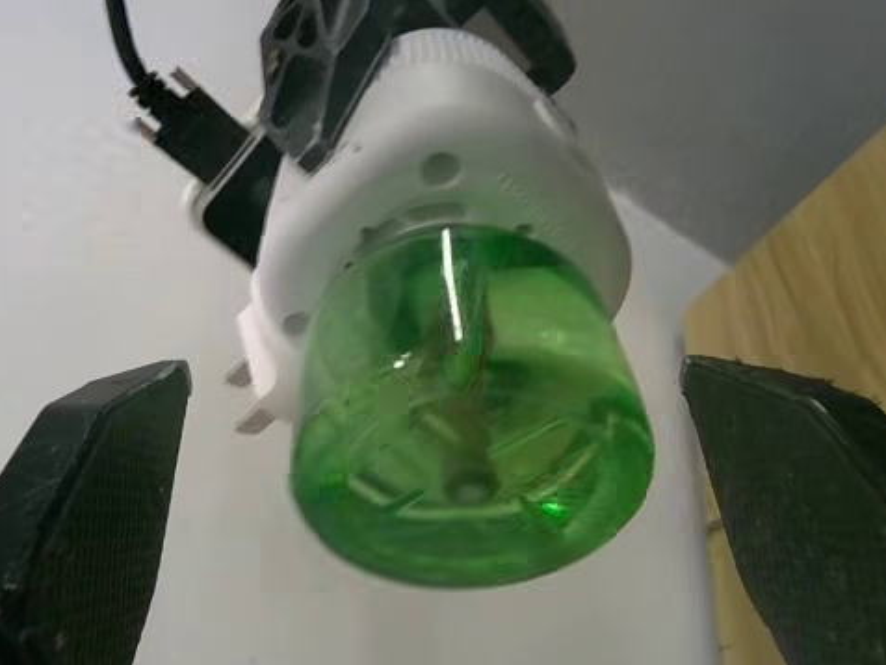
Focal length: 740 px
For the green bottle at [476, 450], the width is 0.043 metres.
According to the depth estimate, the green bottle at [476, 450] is 0.091 metres from the camera.
